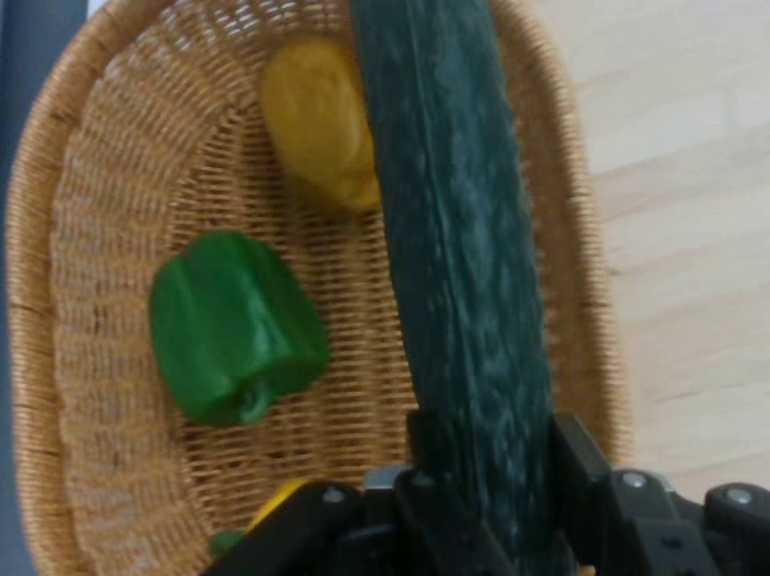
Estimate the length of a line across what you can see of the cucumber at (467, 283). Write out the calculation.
Real span ≈ 2.9 cm
Endpoints: (397, 294), (535, 273)
Apparent span = √((535 − 397)² + (294 − 273)²) = 140 px
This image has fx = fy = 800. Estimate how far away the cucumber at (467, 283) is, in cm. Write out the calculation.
Distance = focal length × real span ÷ apparent span = 800 × 2.9 ÷ 140 = 16.6 cm
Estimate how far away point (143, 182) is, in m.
0.43
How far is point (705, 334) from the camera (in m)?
0.37
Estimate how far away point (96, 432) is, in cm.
39.3
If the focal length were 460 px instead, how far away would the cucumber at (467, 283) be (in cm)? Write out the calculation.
Distance = focal length × real span ÷ apparent span = 460 × 2.9 ÷ 140 = 9.5 cm
